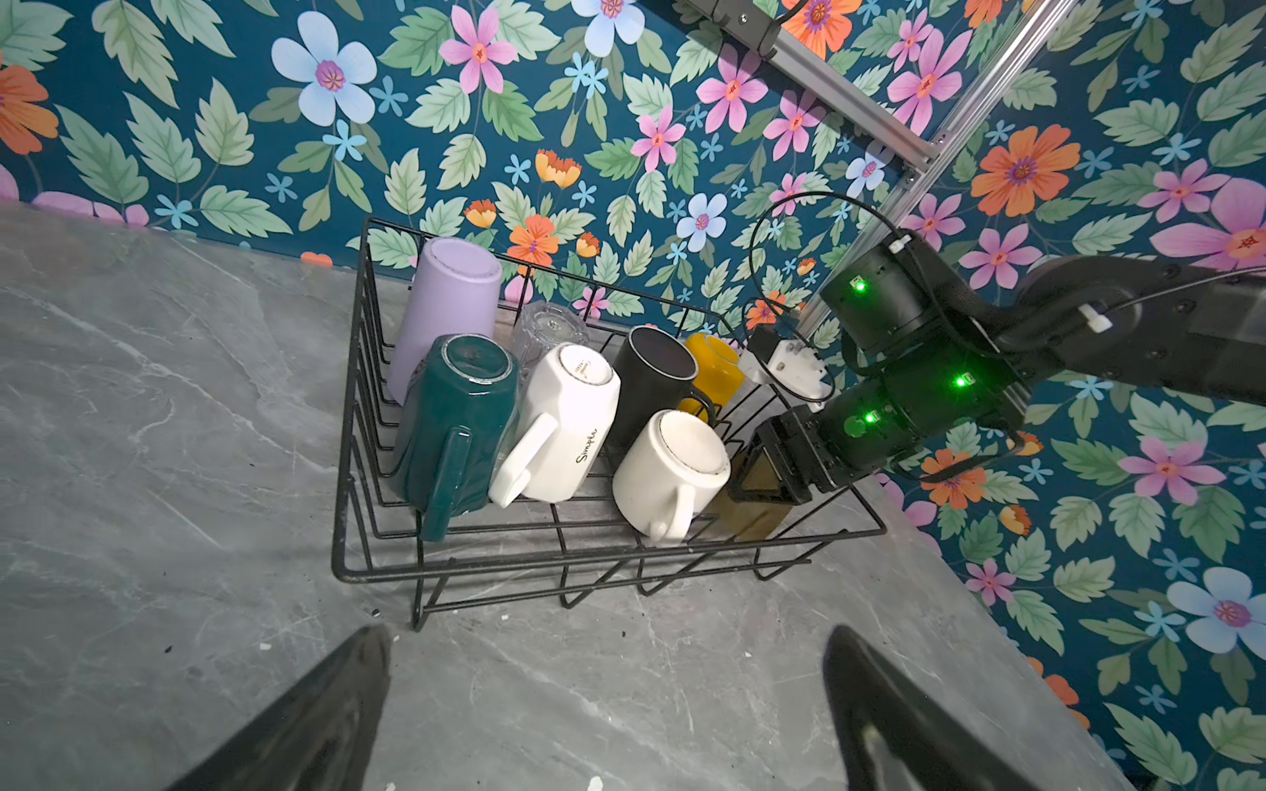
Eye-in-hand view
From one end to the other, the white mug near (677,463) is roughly 10.9 centimetres.
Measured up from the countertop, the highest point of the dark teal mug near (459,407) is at 13.8 centimetres.
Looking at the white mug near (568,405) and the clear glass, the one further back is the clear glass.
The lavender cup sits 33.0 centimetres from the camera.
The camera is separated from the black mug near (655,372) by 41.8 centimetres.
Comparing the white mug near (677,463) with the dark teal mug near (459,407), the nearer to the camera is the dark teal mug.
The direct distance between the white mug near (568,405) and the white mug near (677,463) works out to 10.3 centimetres.
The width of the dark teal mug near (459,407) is 7.1 centimetres.
